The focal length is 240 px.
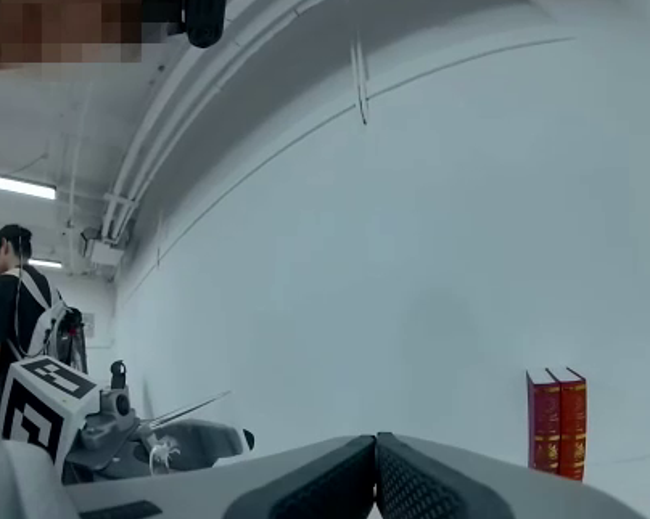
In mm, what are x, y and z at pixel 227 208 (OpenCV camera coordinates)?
(-593, -322, 1509)

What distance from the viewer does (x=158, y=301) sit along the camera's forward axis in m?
2.147

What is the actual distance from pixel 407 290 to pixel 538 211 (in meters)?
0.420

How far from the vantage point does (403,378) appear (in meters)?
0.605

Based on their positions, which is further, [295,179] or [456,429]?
[295,179]

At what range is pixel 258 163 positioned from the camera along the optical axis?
140.1 centimetres

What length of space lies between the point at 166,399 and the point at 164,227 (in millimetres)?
1642

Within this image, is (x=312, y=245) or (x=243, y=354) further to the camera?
(x=243, y=354)

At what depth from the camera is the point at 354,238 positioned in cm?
83.5

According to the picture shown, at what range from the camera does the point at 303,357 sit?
0.858 m

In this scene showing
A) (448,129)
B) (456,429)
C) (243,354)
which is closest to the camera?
(456,429)

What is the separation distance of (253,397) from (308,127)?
1299 mm

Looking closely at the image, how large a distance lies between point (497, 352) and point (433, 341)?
173 mm

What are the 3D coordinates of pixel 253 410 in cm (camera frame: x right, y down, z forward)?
(-35.8, 67.4, 98.7)

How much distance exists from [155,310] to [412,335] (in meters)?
2.483

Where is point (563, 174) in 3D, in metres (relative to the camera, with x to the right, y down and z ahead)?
(0.607, -0.267, 0.459)

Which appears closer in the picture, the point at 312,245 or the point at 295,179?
the point at 312,245

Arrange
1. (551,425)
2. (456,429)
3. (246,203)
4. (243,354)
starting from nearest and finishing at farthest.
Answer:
1. (551,425)
2. (456,429)
3. (243,354)
4. (246,203)

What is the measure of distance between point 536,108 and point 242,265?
1.354m

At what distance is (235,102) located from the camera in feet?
5.921

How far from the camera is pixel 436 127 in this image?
2.439ft

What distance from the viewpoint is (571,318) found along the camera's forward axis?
14.73 inches

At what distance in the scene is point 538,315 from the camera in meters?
0.429
